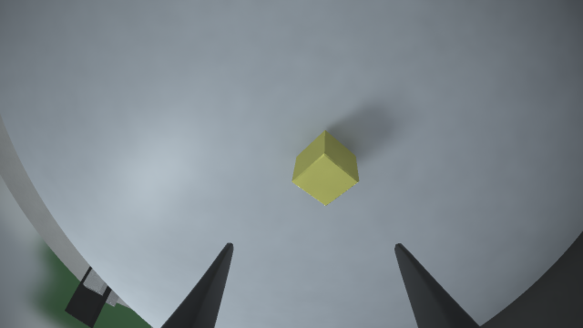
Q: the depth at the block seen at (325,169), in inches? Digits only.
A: 7
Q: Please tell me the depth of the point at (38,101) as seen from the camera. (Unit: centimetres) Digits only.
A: 21
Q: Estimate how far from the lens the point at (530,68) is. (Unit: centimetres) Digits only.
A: 13
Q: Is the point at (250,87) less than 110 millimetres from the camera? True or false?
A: false
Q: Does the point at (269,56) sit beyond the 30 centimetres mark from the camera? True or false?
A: false
